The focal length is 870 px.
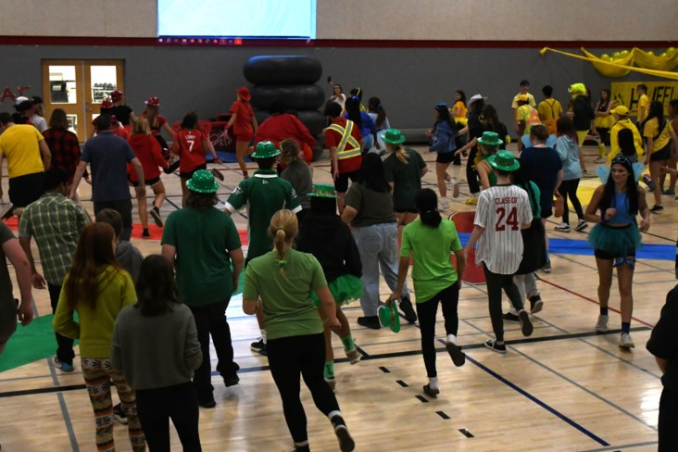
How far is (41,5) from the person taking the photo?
61.7 feet

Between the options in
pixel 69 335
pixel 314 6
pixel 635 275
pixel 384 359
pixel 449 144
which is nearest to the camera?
pixel 69 335

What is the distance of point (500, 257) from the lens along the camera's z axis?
713 centimetres

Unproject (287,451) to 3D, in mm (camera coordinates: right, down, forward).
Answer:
(-324, 1419, 5489)

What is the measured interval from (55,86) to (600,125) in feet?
41.5

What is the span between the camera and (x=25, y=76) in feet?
62.6

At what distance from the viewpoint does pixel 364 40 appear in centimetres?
2182

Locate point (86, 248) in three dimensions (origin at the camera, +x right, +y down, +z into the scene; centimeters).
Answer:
(-132, 12, 453)

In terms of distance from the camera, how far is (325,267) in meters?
6.07

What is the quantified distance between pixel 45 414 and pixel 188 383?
7.09 ft

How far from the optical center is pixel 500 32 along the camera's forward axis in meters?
22.9

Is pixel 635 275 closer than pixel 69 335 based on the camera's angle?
No

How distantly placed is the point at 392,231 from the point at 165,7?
13.9m

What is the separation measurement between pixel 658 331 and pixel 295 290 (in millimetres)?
1990

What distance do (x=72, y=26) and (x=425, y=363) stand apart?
50.1ft

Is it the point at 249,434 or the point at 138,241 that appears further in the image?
the point at 138,241

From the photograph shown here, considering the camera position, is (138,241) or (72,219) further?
(138,241)

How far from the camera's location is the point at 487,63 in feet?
75.9

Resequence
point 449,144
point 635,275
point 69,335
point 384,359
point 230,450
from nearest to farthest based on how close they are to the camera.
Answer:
1. point 69,335
2. point 230,450
3. point 384,359
4. point 635,275
5. point 449,144

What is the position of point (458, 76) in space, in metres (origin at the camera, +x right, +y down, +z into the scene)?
(3.10, -3.91, 22.99)

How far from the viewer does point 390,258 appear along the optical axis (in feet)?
25.3

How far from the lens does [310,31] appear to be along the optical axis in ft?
69.6

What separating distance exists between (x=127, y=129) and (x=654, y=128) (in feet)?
25.5
